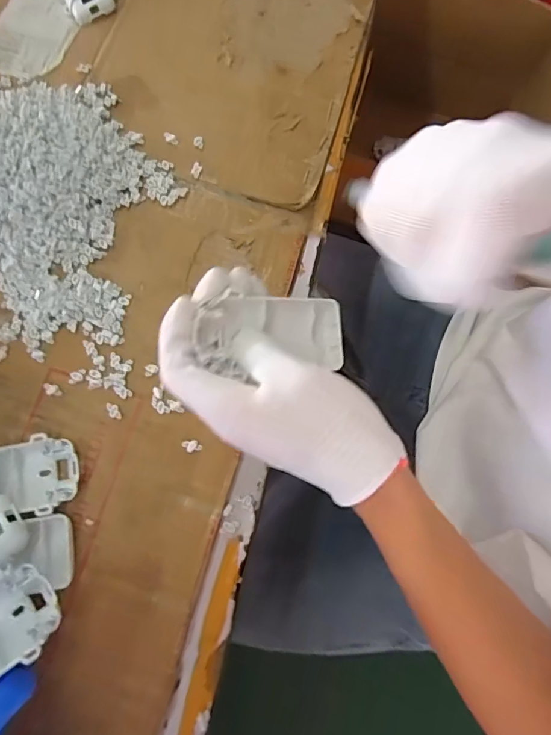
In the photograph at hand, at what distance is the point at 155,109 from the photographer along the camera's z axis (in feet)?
1.28

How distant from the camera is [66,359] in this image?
35.7cm

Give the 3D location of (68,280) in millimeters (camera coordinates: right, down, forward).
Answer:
(-167, -73, 362)

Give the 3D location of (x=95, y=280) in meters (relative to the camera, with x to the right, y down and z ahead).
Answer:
(-0.146, -0.073, 0.364)

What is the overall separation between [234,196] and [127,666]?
34.5cm

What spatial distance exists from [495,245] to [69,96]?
400mm

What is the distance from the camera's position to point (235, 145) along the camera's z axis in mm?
387

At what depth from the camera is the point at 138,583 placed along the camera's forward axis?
0.34 metres

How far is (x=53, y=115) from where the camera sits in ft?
1.20

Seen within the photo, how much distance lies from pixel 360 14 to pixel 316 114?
0.407ft

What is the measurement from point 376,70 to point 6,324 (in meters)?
0.72

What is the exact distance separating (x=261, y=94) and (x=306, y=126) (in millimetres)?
51

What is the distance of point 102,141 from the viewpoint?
36.5 centimetres

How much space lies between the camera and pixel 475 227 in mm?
146

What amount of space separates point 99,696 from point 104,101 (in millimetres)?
448

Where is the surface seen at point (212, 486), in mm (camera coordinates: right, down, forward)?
(-47, 81, 355)

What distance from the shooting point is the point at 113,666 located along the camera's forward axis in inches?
12.90

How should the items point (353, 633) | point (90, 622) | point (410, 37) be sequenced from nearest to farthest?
point (90, 622), point (353, 633), point (410, 37)

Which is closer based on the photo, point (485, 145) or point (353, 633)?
point (485, 145)

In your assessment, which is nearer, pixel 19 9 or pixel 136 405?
pixel 136 405

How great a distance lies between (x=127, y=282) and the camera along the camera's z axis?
1.209ft

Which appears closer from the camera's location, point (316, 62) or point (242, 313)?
point (242, 313)

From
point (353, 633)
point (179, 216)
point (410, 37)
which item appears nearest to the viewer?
point (179, 216)
